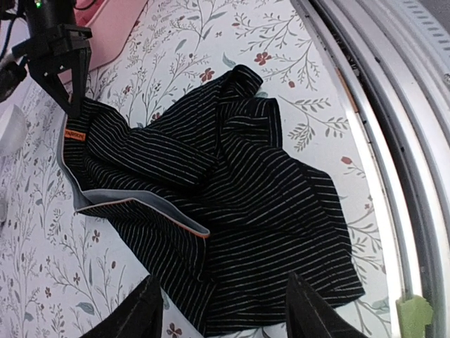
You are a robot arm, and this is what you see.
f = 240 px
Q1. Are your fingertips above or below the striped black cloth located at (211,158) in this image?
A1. below

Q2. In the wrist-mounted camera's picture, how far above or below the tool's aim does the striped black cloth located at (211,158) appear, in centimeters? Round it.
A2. up by 1 cm

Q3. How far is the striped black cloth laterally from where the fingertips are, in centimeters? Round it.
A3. left by 1 cm

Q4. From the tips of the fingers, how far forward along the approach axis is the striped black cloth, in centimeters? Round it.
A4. 11 cm

